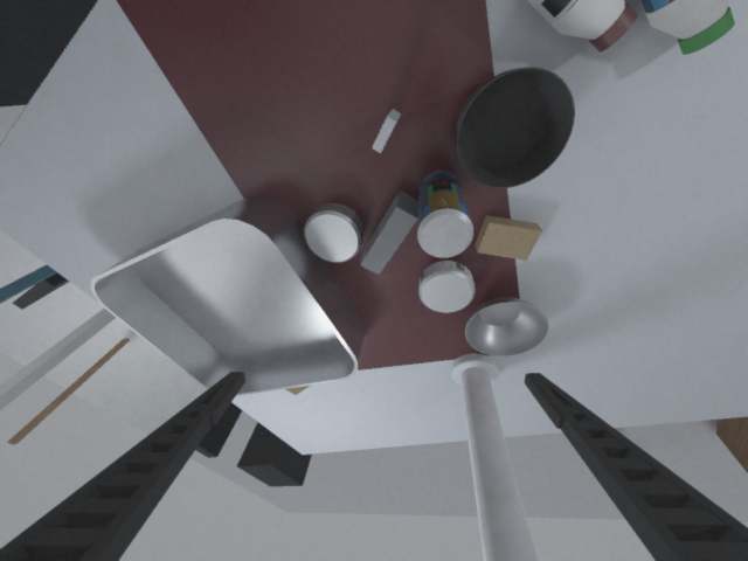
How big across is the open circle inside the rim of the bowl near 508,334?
approx. 0.121 m
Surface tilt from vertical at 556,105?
approx. 8 deg
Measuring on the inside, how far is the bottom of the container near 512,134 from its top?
approx. 0.053 m
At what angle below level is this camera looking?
approx. 52 deg
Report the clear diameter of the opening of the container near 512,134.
approx. 0.104 m
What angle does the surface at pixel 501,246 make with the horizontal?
approx. 0 deg
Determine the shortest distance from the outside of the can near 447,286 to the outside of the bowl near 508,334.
approx. 0.014 m
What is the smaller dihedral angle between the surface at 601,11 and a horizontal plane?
approx. 27 deg
